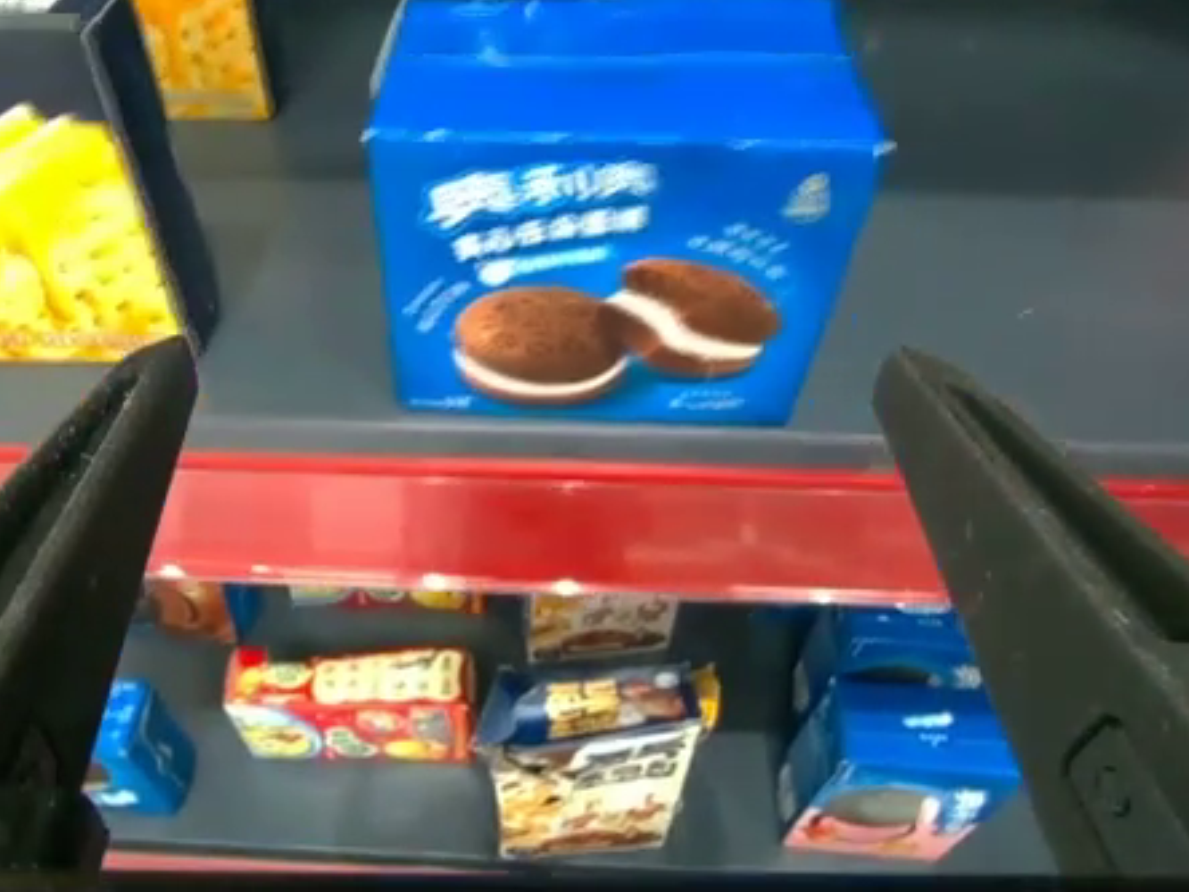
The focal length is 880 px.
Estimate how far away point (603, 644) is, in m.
0.630
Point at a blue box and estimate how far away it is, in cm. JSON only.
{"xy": [622, 140], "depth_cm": 18.6}
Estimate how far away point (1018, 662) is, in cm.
9.2
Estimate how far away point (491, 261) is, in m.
0.213
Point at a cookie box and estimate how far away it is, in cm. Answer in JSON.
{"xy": [349, 705], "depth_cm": 54.5}
